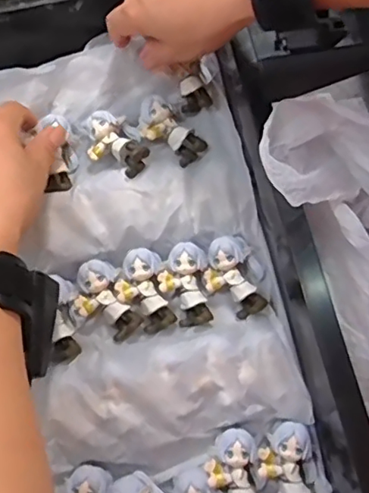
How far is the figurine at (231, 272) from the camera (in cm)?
40.5
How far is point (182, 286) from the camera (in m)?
0.395
